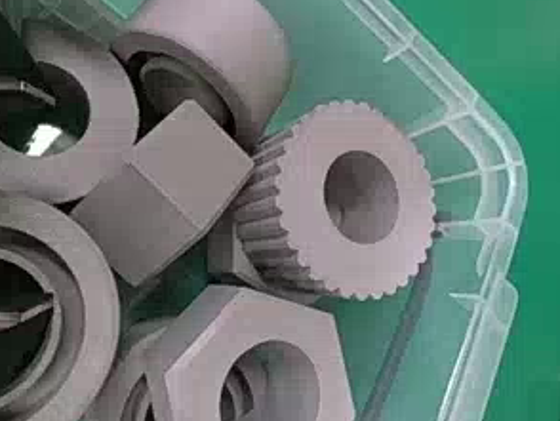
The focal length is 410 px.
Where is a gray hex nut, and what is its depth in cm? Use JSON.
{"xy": [151, 210], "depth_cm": 18.2}
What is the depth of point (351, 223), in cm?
25.5
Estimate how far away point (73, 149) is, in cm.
21.0
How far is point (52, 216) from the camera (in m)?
0.174
